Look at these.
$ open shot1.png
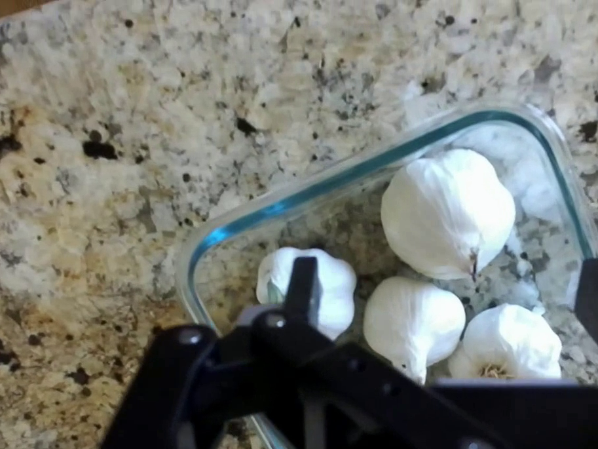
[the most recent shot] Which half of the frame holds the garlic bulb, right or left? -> Right
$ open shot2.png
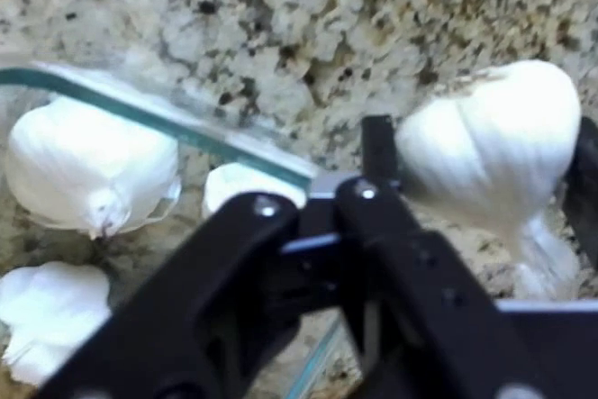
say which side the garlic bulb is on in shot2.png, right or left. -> Left
